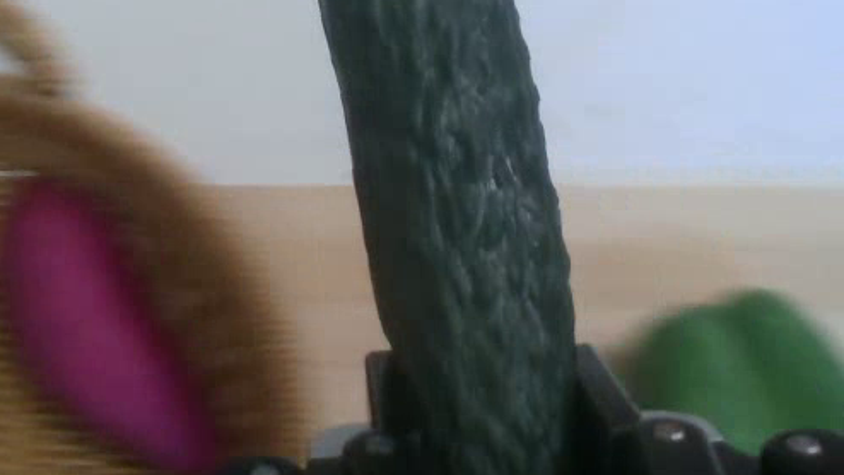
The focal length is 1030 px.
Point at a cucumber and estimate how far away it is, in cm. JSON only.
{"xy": [451, 219], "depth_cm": 14.5}
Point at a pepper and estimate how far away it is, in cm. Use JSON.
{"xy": [742, 368], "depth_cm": 29.8}
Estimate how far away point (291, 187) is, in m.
0.391
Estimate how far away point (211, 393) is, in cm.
32.5
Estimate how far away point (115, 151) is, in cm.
34.0
